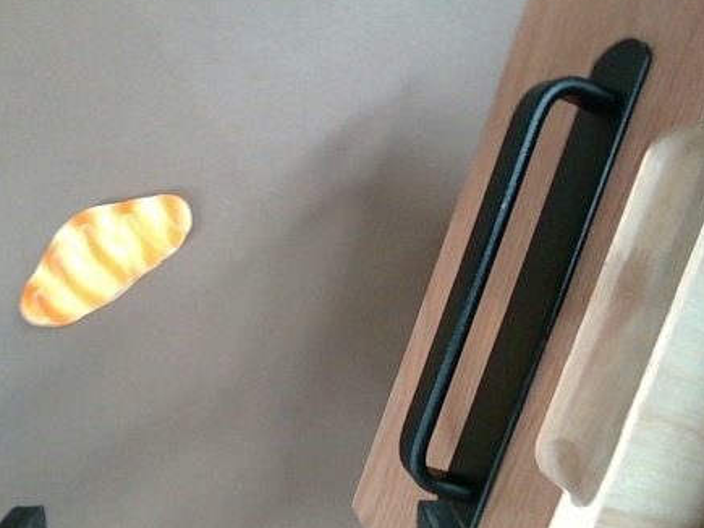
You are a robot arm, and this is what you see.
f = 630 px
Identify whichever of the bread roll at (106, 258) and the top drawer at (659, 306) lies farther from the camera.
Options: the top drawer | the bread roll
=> the bread roll
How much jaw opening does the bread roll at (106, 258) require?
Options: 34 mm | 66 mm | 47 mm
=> 66 mm
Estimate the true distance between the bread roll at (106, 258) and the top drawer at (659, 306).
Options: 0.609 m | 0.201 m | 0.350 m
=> 0.350 m
